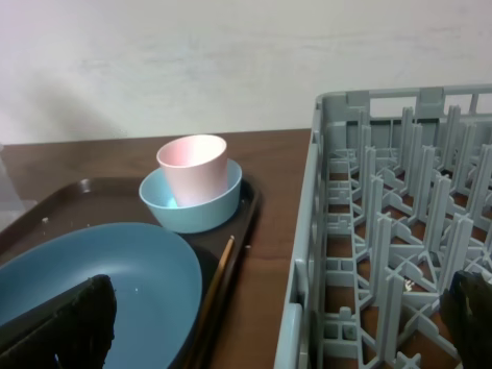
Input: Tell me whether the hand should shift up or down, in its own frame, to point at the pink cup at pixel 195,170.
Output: The gripper should go down.
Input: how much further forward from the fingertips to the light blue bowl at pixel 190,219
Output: Something like 23.7 centimeters.
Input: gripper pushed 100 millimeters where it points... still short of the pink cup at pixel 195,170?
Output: Yes.
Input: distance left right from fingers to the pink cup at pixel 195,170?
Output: Best guess: 8.1 centimeters to the left.
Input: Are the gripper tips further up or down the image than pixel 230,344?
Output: The gripper tips are further up in the image.
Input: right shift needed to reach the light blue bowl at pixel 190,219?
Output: No.
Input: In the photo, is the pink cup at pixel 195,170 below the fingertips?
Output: No.
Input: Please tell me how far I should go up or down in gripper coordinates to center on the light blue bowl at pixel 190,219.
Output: Move the gripper 11.6 centimeters down.
